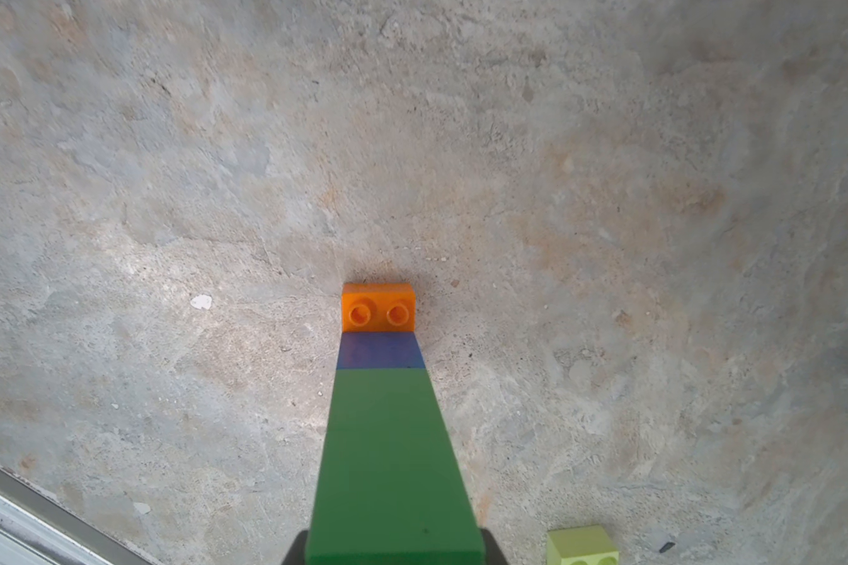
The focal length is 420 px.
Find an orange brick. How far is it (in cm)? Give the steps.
Pixel: (378, 307)
Edge pixels: (342, 307), (414, 307)
Size in pixels = 414 − 342 = 72 px
Physical size ≈ 3.1 cm
Depth = focal length × physical size ÷ size in pixels = 420 × 3.1 ÷ 72 = 18.1 cm
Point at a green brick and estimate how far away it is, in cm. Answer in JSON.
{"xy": [583, 556], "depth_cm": 22.5}
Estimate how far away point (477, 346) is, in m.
0.211
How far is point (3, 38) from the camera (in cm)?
16.5
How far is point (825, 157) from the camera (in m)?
0.199
